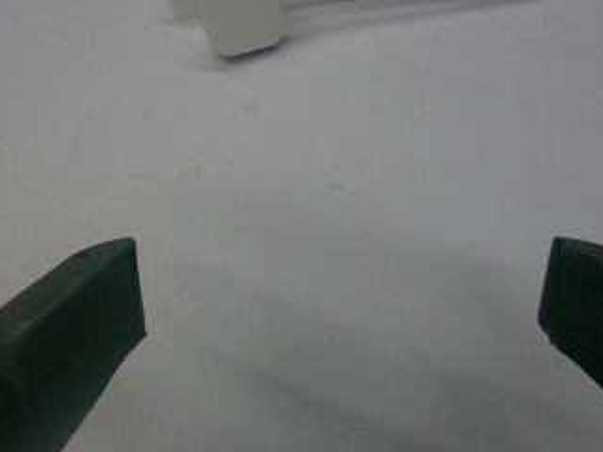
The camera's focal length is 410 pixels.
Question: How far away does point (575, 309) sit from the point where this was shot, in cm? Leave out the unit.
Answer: 8.0

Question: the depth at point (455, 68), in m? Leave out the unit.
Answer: 0.189

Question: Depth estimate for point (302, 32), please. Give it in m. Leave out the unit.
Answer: 0.212

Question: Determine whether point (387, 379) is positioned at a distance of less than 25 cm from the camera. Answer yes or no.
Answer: yes

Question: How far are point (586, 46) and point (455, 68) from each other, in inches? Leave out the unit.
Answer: 2.5

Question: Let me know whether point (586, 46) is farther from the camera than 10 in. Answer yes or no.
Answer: no

